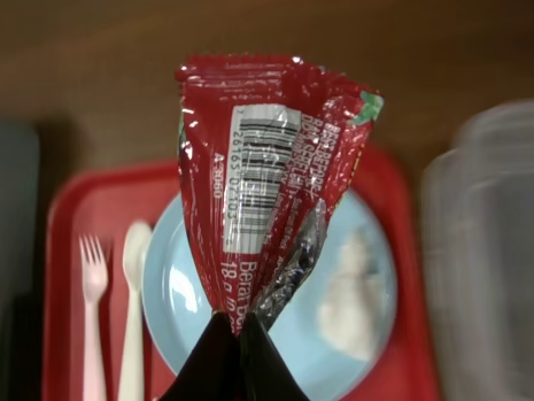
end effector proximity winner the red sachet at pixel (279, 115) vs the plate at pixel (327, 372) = The red sachet.
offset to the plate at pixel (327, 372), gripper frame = Right: 6.4 cm, down: 14.8 cm, forward: 11.0 cm.
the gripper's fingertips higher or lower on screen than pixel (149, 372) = Higher.
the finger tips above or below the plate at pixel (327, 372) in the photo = Above.
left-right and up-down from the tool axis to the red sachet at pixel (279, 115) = Right: 1.2 cm, up: 4.9 cm.
